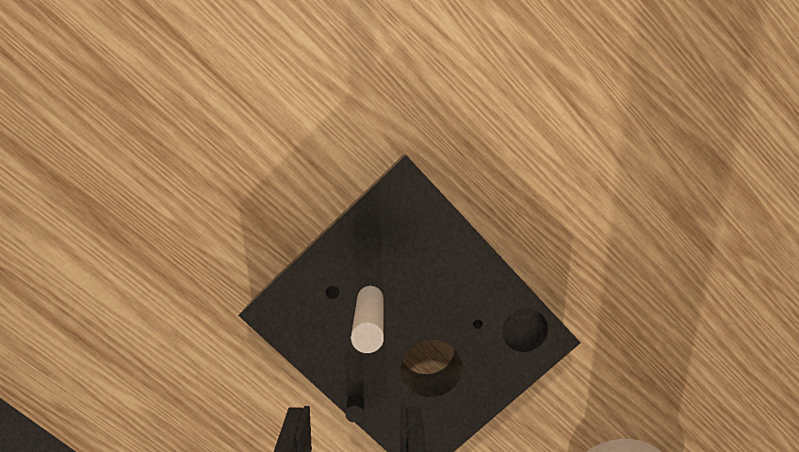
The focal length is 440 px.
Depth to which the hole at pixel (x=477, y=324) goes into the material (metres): 0.006
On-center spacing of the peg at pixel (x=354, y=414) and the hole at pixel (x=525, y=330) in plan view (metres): 0.121
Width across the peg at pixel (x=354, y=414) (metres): 0.012
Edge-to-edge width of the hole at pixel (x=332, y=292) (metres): 0.009
